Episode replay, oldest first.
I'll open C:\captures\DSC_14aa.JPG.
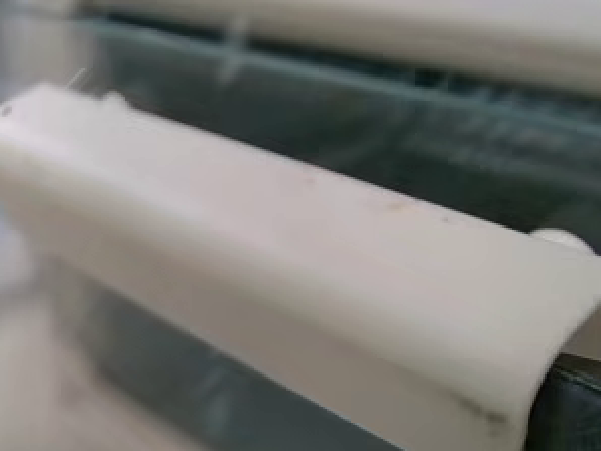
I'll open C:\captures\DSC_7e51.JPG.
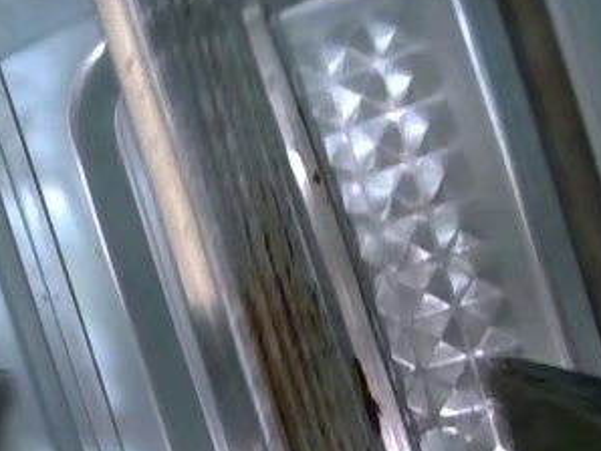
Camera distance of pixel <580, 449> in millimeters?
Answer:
Roughly 86 mm.
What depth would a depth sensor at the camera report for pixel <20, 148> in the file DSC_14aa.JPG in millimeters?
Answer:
I'd estimate 141 mm.
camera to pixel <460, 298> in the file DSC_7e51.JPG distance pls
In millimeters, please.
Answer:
About 294 mm from the camera.
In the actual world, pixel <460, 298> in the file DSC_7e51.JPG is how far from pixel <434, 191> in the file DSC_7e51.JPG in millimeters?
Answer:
Around 39 mm, point to point.
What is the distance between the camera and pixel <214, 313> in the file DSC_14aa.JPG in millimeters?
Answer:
That's 117 mm.
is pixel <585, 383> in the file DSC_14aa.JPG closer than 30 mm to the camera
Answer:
no
